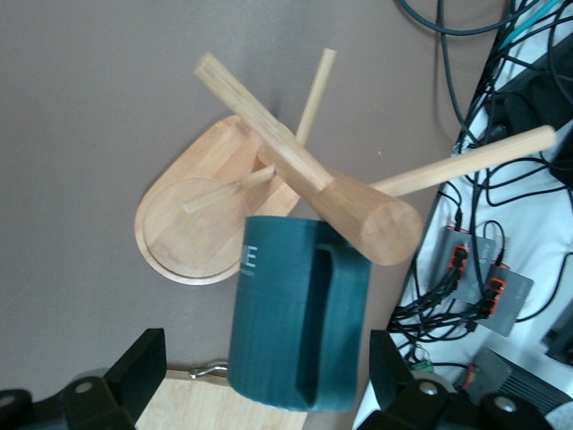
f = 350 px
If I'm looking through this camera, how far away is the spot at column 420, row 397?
10.1 centimeters.
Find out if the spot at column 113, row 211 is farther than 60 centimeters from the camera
Nope.
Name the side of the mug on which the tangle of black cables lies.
To the right of the mug
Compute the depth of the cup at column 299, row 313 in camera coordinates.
17.2 centimeters.
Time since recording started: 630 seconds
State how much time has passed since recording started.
630 seconds
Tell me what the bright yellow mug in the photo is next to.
The mug is teal rather than yellow, and it is next to a wooden object with pegs.
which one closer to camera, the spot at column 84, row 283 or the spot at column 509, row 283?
The spot at column 84, row 283.
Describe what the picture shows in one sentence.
A teal mug and a wooden rack with pegs stand on a grey-brown surface beside a round wooden board or base, with black gripper fingers at the bottom and a tangle of cables and electronics on the right.
